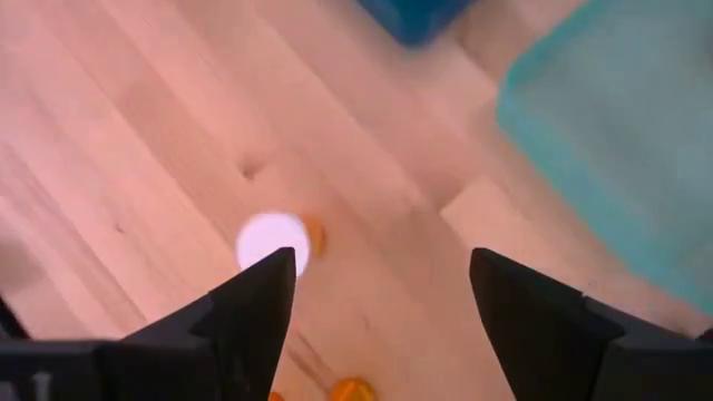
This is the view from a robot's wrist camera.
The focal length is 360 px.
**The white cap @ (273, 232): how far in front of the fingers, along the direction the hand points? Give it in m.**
0.091 meters

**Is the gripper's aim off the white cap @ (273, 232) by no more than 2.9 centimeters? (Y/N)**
N

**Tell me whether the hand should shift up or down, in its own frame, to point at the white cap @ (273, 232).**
down

